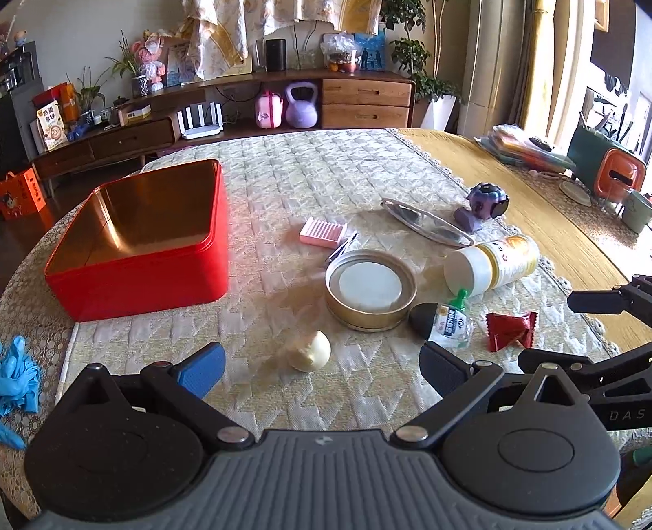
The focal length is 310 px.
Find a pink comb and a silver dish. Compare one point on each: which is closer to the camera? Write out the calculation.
Pink comb: pixel (324, 236), depth ~ 31.2 cm
Silver dish: pixel (424, 222), depth ~ 34.5 cm
Compare the depths: 31.2 < 34.5
Closer to the camera: pink comb
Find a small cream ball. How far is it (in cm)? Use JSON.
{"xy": [310, 355], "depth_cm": 19.7}
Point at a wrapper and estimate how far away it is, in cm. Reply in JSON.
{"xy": [509, 330], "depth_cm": 21.3}
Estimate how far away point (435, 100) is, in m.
1.43
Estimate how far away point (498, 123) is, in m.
1.46
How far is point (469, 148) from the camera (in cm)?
56.3
